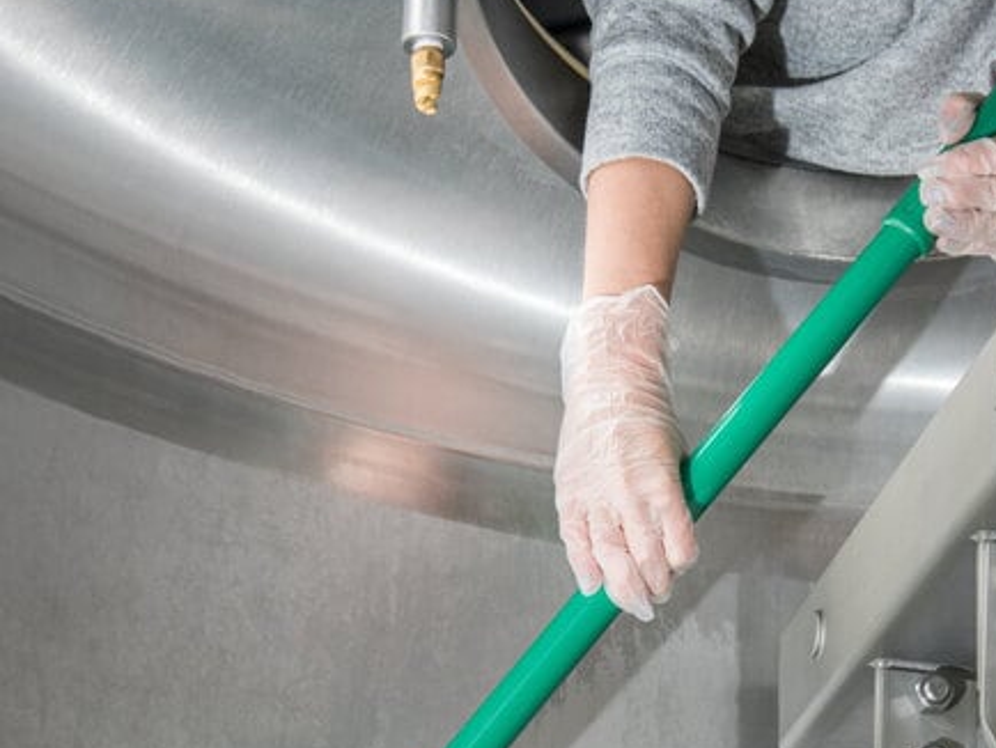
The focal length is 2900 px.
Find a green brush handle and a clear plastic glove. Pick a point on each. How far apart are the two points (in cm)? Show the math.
Green brush handle: pixel (701, 489), depth ≈ 172.9 cm
Clear plastic glove: pixel (623, 453), depth ≈ 170.7 cm
Offset in the image plane ≈ 5.0 cm
Depth offset = 172.9 - 170.7 = 2.2 cm
Total distance = sqrt(offset in the image plane^2 + depth offset^2) = sqrt(5.0^2 + 2.2^2) = 5.5 cm
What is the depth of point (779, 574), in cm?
211.8
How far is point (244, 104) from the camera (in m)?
1.922
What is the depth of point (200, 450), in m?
1.914
